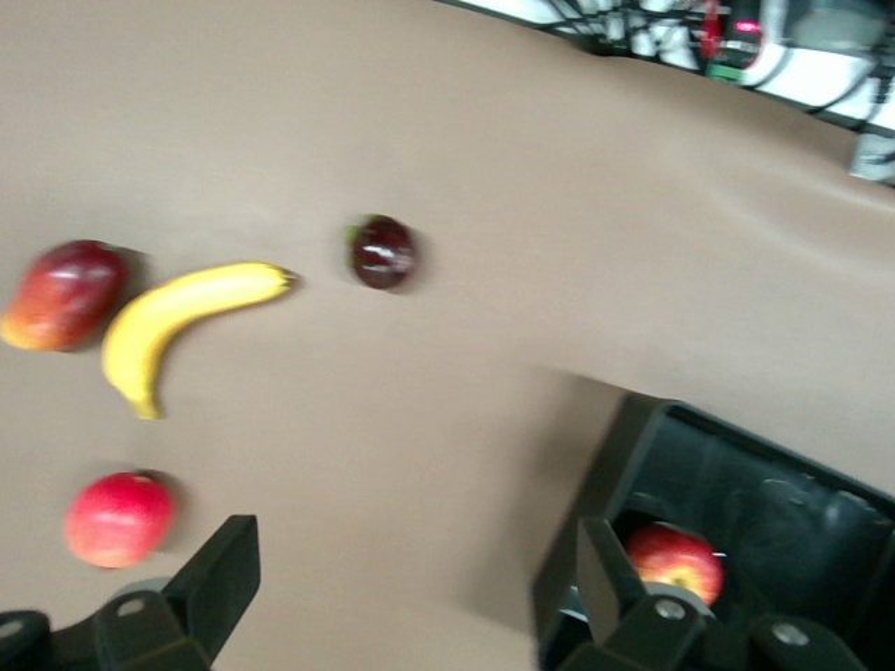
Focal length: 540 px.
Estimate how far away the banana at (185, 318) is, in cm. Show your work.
True size ~ 16.1 cm
Endpoints: (115, 388), (242, 263)
Size in the image = sqrt((242 - 115)**2 + (388 - 263)**2) = 178 px
Distance from the camera = focal length * true size / size in the image = 540 * 16.1 / 178 = 48.8 cm
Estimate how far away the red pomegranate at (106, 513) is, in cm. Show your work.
True size ~ 7.9 cm
Endpoints: (75, 498), (162, 541)
Size in the image = sqrt((162 - 75)**2 + (541 - 498)**2) = 97 px
Distance from the camera = focal length * true size / size in the image = 540 * 7.9 / 97 = 44.0 cm
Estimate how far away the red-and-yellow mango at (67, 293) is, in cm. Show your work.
True size ~ 10.8 cm
Endpoints: (35, 350), (97, 242)
Size in the image = sqrt((97 - 35)**2 + (350 - 242)**2) = 125 px
Distance from the camera = focal length * true size / size in the image = 540 * 10.8 / 125 = 46.7 cm
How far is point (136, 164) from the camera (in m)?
0.489
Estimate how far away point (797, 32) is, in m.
0.449
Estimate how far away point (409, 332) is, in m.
0.499
